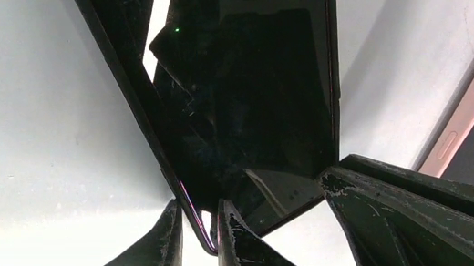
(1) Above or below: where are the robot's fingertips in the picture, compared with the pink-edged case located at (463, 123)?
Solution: below
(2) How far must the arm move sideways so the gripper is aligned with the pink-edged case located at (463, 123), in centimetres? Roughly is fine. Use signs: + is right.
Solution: 14
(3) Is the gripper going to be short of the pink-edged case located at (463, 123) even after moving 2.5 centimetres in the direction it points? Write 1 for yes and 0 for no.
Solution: 1
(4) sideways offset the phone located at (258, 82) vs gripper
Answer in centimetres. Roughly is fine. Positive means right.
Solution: 2
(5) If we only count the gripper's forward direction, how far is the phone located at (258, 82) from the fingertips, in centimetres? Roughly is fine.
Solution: 3
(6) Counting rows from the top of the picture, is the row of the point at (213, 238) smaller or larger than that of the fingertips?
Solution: larger
